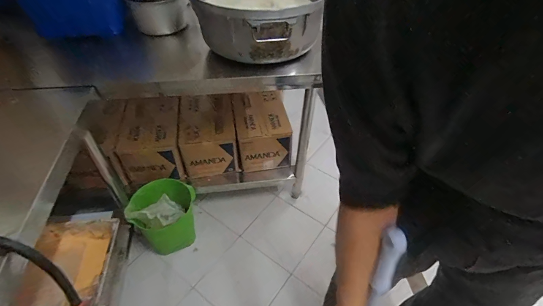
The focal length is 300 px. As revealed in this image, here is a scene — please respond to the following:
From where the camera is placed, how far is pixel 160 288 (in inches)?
48.58

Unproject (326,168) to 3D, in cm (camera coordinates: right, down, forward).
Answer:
(31.2, 9.0, 168.7)

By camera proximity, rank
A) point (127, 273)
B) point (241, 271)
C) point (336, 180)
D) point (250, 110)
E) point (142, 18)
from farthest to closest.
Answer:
point (336, 180) > point (250, 110) > point (241, 271) > point (127, 273) > point (142, 18)

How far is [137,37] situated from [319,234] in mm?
1155

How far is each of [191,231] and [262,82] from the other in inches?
33.16

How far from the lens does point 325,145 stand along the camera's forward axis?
176.5 centimetres

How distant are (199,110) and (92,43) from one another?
1.707 ft

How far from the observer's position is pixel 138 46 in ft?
3.686

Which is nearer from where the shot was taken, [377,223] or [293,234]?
[377,223]

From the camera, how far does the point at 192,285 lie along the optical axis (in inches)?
50.37

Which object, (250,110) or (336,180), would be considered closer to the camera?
(250,110)

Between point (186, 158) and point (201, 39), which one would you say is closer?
point (201, 39)

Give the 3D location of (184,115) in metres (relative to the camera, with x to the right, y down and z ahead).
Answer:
(-0.419, -0.182, 1.434)

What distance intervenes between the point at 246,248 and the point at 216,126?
61.1 centimetres

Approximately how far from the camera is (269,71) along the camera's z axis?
0.997m

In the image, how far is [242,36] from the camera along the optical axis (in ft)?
2.961

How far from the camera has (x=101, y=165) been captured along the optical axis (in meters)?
1.402

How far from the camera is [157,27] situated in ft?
3.722

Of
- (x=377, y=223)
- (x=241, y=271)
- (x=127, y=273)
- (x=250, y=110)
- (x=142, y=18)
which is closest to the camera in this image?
(x=377, y=223)

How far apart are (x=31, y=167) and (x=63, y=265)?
0.432 meters

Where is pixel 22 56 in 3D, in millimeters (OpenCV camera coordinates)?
(-990, -383, 1183)

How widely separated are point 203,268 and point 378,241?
1.080 m

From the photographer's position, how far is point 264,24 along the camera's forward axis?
2.709ft
